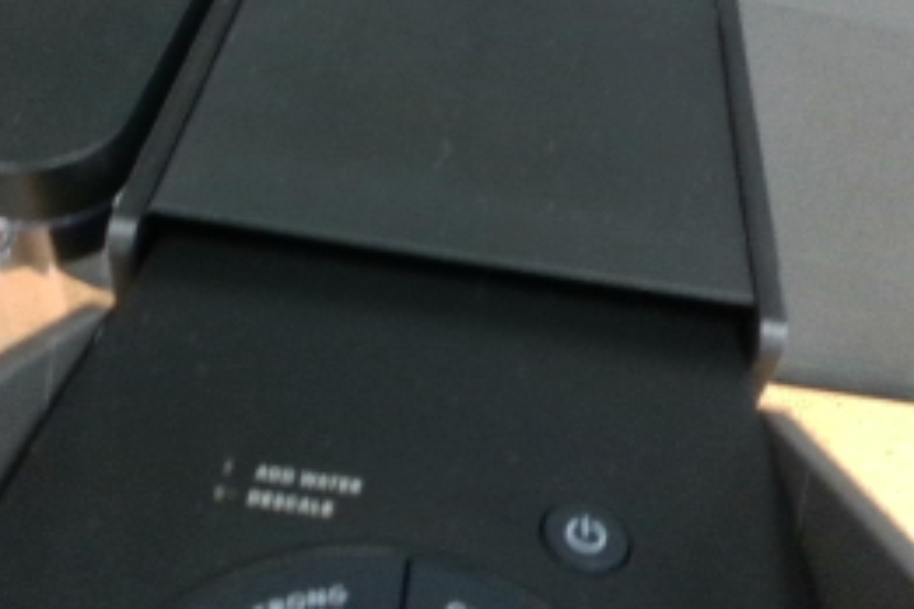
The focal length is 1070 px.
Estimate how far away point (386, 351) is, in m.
0.174
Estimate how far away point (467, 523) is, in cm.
15.3
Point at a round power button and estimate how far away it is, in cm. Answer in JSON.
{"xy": [586, 540], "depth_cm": 15.2}
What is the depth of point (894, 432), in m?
0.558
